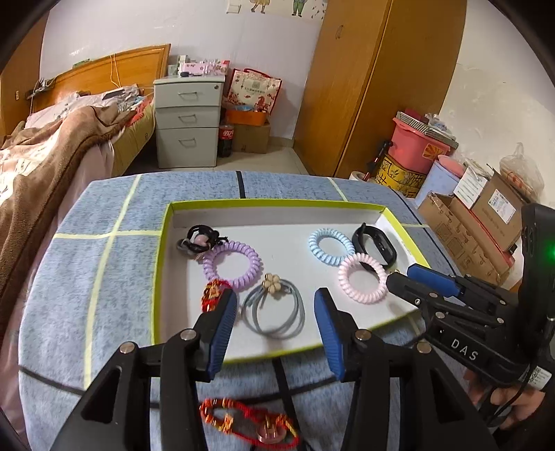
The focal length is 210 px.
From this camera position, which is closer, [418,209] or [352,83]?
[418,209]

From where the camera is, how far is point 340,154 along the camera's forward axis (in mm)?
984

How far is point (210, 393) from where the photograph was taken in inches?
4.50

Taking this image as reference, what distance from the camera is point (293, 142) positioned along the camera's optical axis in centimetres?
166.1

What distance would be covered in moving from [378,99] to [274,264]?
99.0 centimetres

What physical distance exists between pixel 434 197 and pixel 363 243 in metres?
0.557

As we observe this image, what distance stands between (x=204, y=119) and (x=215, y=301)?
3.856 ft

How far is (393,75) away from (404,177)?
51.7 centimetres

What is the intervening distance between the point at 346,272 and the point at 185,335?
16.6 centimetres

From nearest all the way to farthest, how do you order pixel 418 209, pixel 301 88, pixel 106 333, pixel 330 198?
pixel 106 333
pixel 330 198
pixel 418 209
pixel 301 88

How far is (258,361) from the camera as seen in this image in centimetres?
13.8

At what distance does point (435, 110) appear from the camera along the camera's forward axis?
77.1 centimetres

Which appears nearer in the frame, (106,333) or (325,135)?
(106,333)

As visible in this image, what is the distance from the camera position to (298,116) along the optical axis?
1.495m

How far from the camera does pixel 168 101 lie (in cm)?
85.9

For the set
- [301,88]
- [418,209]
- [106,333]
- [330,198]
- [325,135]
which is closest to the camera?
[106,333]

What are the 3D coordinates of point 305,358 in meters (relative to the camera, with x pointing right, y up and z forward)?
(0.024, -0.092, 0.145)

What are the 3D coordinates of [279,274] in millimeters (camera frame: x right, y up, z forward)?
(5, -33, 196)

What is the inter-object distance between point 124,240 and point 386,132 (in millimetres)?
1139

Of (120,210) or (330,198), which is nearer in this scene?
(120,210)

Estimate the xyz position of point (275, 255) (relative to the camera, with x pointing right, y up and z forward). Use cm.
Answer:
(0.1, -1.6, 21.2)

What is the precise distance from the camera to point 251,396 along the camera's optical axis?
0.120 m

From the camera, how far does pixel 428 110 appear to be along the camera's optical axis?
773 millimetres
